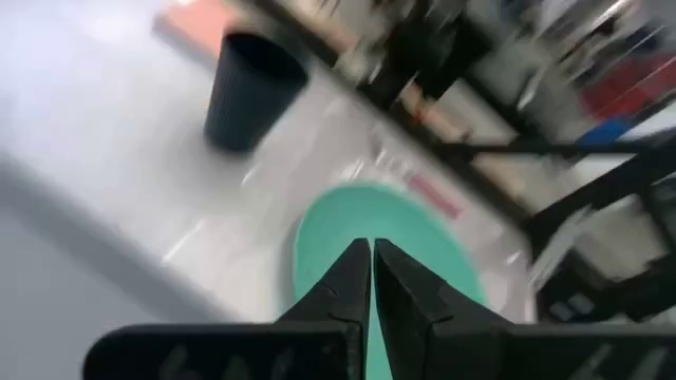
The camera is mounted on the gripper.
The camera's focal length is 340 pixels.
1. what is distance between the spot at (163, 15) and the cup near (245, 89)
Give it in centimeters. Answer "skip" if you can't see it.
21.7 centimetres
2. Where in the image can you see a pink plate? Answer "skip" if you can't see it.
skip
